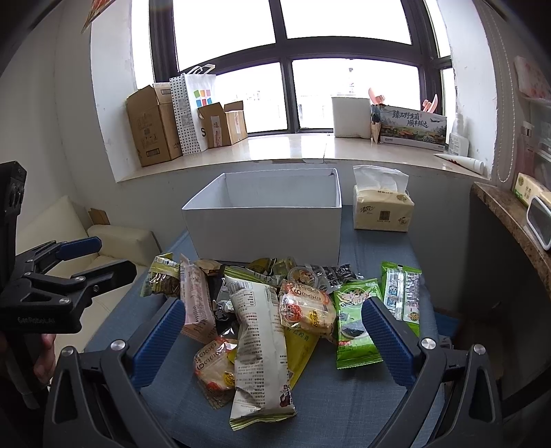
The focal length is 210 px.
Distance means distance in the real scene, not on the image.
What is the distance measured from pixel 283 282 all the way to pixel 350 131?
2.481 feet

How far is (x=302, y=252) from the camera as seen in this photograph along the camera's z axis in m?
0.366

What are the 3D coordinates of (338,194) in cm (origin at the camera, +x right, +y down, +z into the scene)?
(11.7, -7.6, 35.0)

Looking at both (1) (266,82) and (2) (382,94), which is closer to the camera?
(2) (382,94)

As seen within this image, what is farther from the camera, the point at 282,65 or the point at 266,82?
the point at 266,82

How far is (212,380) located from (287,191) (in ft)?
1.440

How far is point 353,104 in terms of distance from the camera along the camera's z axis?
0.684 m

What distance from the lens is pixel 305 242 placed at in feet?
1.156

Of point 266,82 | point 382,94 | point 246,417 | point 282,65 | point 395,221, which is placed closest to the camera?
point 246,417

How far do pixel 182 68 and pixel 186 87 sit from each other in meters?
0.479

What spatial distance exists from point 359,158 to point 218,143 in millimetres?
663

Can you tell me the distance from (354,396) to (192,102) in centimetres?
108.4

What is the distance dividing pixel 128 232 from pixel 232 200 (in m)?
0.680

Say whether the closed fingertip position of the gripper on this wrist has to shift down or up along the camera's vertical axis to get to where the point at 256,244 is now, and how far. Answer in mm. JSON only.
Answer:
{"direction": "up", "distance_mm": 27}

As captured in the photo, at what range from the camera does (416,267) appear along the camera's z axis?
1.094 feet

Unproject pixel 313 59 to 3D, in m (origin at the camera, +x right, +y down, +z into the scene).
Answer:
(0.209, -0.888, 0.757)

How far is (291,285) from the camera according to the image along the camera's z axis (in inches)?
11.00

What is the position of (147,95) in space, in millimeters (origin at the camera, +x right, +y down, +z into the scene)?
(-560, -643, 670)

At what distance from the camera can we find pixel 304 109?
0.934 metres

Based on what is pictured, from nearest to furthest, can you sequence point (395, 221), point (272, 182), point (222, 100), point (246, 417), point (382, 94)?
point (246, 417) < point (395, 221) < point (272, 182) < point (382, 94) < point (222, 100)

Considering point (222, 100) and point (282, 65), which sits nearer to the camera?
point (282, 65)

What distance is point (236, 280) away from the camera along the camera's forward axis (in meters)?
0.258

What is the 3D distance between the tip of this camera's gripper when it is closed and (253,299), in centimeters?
11.4

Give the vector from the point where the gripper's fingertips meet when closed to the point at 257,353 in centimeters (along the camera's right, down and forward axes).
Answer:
(-1.5, 7.8, 6.1)

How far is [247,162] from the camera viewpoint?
581 mm

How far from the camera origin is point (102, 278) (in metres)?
0.108

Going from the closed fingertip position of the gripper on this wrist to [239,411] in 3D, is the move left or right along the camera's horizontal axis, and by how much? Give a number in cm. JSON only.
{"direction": "left", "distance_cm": 3.2}
